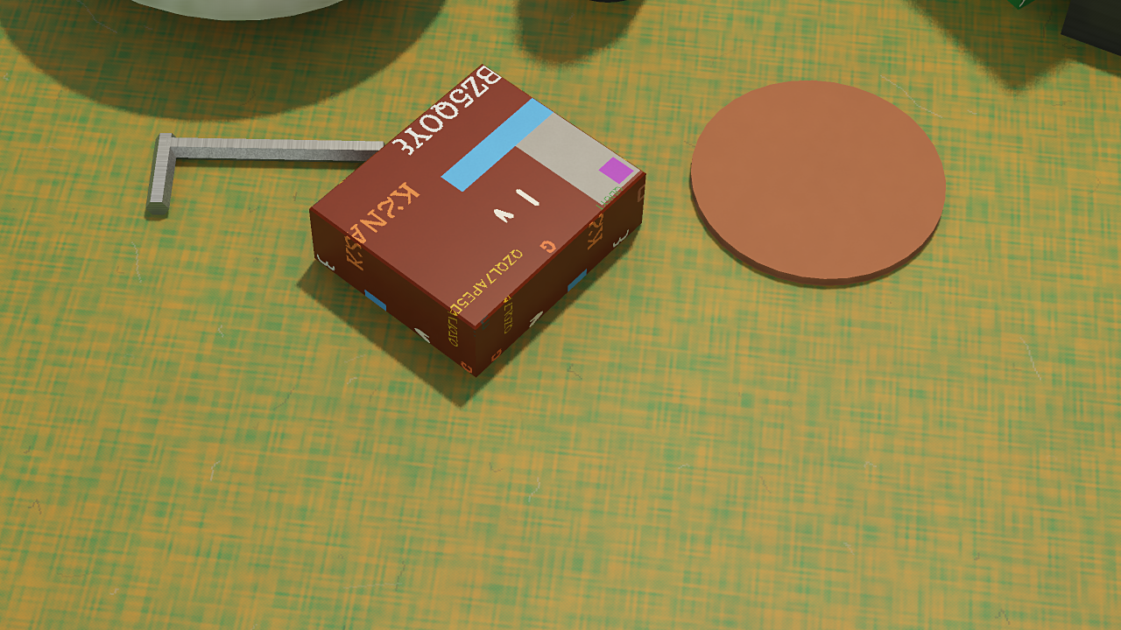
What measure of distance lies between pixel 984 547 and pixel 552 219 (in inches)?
6.95

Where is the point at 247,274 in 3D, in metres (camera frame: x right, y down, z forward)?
(-0.107, -0.014, 0.745)

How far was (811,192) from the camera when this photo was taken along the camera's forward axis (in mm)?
767

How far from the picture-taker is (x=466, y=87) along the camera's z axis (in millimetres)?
758

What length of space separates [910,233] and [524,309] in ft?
0.46

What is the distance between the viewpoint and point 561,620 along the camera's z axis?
2.204ft

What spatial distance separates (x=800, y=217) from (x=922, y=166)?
1.99 inches

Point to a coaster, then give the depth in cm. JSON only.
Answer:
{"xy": [817, 183], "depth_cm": 76.9}

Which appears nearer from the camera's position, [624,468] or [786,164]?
[624,468]

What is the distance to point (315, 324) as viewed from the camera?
2.408 feet

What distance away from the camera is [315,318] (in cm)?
73.5

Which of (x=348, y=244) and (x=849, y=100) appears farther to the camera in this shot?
(x=849, y=100)

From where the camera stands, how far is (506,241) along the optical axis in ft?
2.36

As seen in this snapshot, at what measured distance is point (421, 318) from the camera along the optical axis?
2.367ft

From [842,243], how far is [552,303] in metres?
0.10

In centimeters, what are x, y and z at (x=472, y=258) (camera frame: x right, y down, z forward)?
(-2.9, -1.9, 71.5)

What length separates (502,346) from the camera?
28.52 inches
